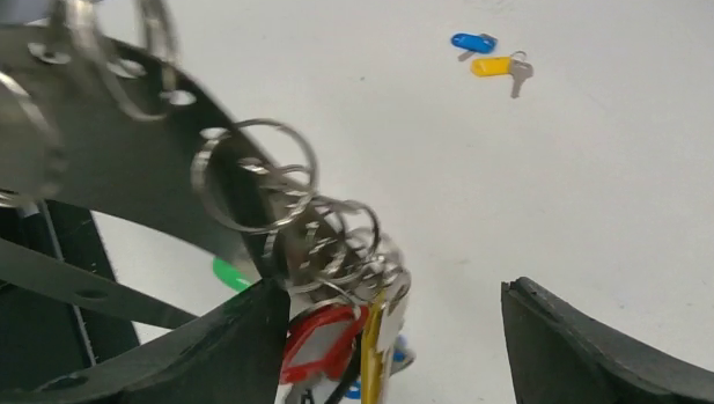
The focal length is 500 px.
Operator: depth from camera for the surface at x=210, y=403
Answer in cm.
Robot: 8.9 cm.
Operator: Quick one: depth of the surface at x=608, y=365 (cm)?
Robot: 7.7 cm.
Operator: Please compare the surface at x=521, y=364 and the surface at x=108, y=377 and say which is nearer to the camera.
Robot: The surface at x=108, y=377.
Operator: what depth is the surface at x=638, y=15 at
Answer in cm.
Robot: 55.3 cm.
